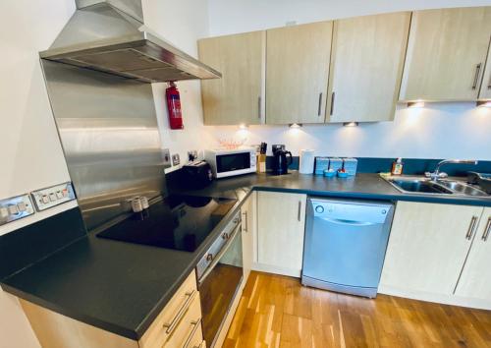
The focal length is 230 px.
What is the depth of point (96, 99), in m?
1.176
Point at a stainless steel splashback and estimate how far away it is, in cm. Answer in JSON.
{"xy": [106, 139], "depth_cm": 122.9}
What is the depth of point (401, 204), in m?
1.554
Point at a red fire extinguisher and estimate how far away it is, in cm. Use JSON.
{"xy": [174, 106], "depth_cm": 160.8}
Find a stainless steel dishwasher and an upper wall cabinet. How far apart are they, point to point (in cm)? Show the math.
Stainless steel dishwasher: at (346, 244), depth ≈ 166.7 cm
Upper wall cabinet: at (367, 66), depth ≈ 159.7 cm
Offset in the image plane ≈ 123.6 cm
Depth offset = 166.7 - 159.7 = 7.0 cm
Straight-line distance = sqrt(offset in the image plane^2 + depth offset^2) = sqrt(123.6^2 + 7.0^2) = 123.8 cm
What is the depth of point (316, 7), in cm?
184.6
